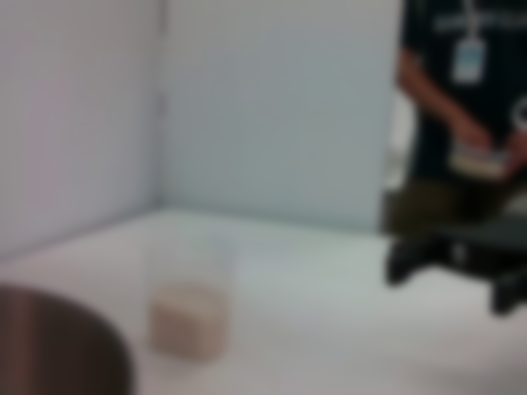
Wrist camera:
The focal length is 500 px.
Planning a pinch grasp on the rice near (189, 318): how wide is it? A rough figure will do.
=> I'd say 6 cm.
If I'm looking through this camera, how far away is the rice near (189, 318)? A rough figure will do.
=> It's about 36 cm away.
